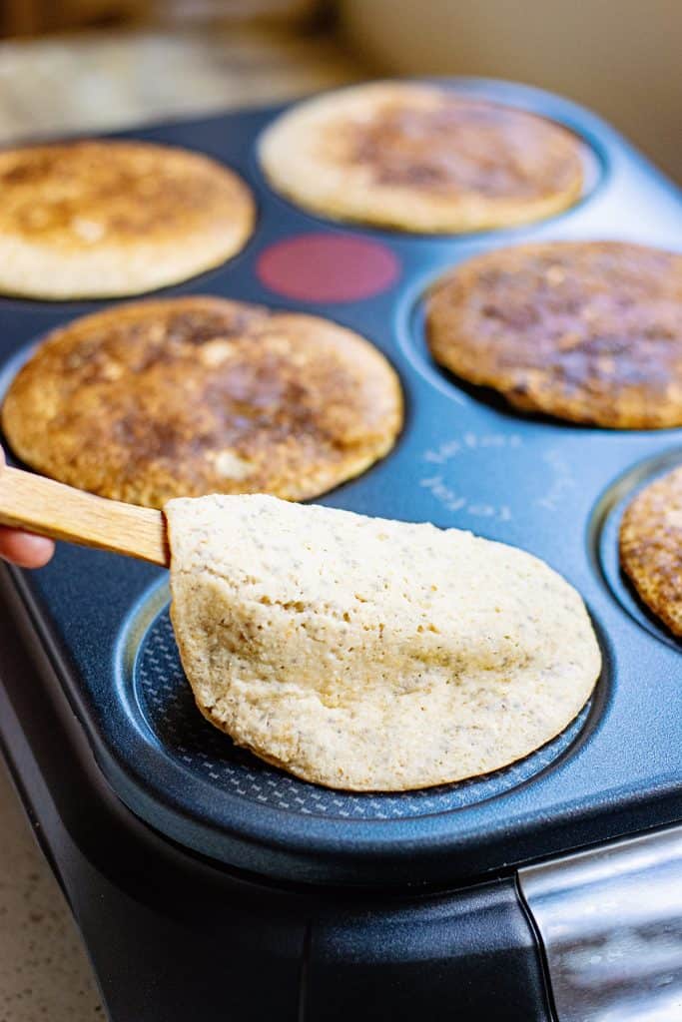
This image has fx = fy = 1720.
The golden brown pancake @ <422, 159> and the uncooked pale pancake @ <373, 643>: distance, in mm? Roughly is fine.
275 mm
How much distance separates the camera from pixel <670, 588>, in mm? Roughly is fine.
450 mm
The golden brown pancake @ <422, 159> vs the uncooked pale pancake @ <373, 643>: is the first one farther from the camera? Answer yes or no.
yes
